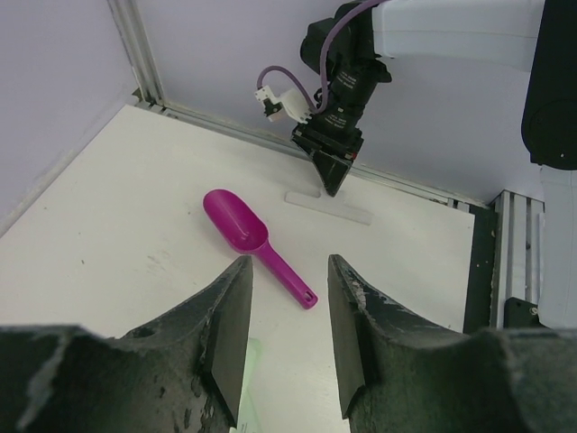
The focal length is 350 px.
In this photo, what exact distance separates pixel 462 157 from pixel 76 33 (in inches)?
26.42

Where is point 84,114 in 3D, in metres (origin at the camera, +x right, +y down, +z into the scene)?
(-0.373, -0.181, 0.619)

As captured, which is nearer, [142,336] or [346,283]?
[142,336]

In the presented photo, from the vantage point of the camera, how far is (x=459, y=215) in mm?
610

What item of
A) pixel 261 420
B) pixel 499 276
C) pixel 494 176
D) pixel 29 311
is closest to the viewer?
pixel 261 420

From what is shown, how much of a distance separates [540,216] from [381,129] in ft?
1.047

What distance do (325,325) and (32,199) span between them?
50.8cm

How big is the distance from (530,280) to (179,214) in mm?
572

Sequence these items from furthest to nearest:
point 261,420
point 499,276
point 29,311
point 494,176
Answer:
point 494,176 > point 499,276 > point 29,311 > point 261,420

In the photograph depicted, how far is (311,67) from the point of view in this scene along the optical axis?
0.500 meters

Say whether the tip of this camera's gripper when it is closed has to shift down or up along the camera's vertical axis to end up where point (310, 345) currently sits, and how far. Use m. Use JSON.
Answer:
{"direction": "down", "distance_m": 0.158}

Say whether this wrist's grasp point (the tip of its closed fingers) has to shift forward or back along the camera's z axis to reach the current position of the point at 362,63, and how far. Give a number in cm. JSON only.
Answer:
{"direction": "forward", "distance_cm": 27.8}

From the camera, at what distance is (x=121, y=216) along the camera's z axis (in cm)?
56.6

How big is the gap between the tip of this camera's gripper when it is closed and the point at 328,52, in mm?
361

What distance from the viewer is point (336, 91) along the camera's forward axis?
1.513 ft

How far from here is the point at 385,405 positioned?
62mm

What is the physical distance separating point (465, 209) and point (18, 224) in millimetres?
752

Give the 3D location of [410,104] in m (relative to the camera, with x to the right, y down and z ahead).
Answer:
(0.189, -0.181, 0.567)

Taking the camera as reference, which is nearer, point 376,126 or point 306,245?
point 306,245

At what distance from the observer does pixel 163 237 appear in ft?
1.813

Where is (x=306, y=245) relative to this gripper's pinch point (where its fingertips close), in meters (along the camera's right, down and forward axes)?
(0.021, 0.028, 0.411)

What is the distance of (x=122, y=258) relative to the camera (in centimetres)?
52.9

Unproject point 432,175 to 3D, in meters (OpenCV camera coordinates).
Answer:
(0.265, -0.077, 0.672)

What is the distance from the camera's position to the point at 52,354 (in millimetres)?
32

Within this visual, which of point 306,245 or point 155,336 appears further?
point 306,245

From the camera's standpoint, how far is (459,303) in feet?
1.722

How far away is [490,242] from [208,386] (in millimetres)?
632
